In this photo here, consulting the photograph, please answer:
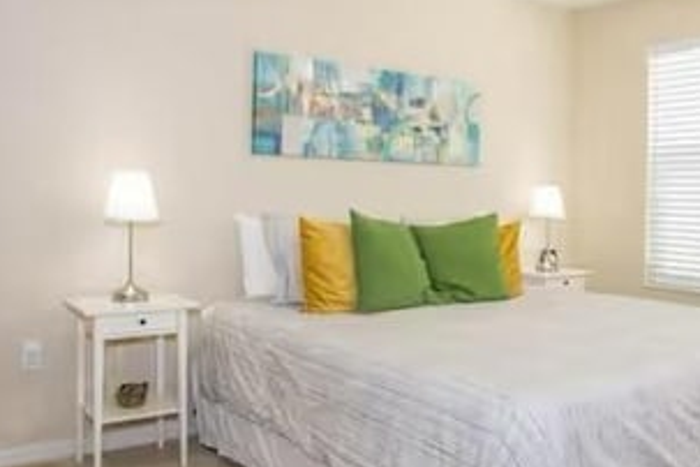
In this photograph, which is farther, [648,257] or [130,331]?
[648,257]

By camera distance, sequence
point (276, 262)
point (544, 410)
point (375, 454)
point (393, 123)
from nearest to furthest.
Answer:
point (544, 410) < point (375, 454) < point (276, 262) < point (393, 123)

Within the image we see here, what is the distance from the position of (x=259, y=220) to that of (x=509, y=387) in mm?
1935

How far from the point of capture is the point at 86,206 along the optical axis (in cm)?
342

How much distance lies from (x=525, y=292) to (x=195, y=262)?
5.54ft

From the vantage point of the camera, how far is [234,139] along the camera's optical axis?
3.79 meters

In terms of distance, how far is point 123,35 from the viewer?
346cm

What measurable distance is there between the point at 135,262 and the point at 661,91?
10.9 ft

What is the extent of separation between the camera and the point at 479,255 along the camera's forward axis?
366 centimetres

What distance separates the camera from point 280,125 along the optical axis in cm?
391

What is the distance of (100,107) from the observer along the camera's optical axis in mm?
3420

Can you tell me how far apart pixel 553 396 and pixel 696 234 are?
2993 millimetres

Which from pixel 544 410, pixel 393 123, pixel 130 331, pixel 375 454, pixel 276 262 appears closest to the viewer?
pixel 544 410

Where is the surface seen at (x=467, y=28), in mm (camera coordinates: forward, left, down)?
(4632, -737, -1272)

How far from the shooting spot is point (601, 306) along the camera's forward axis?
133 inches

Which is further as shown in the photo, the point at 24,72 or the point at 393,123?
the point at 393,123

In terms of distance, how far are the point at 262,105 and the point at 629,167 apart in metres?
2.53

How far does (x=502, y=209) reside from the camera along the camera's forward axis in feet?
16.0

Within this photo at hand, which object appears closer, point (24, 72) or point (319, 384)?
point (319, 384)

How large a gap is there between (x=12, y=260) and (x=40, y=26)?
1.00m

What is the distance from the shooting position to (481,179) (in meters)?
4.76

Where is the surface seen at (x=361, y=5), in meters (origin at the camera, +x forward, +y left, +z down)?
(4.16, -0.07, -1.27)

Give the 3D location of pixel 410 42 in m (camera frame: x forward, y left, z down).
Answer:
(4.37, -0.36, -1.11)
